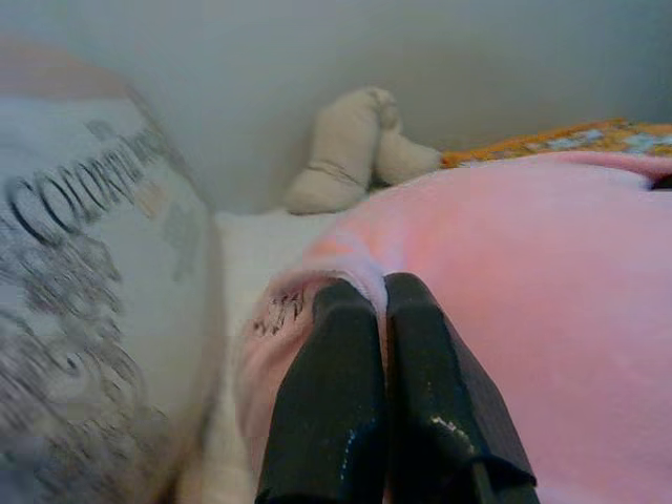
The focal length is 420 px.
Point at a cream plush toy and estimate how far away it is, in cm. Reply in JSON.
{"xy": [339, 170], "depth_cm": 104.5}
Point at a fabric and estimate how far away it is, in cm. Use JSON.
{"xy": [542, 252], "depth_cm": 11.6}
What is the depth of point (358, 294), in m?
0.085
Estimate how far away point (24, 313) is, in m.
0.283
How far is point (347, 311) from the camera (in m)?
0.076
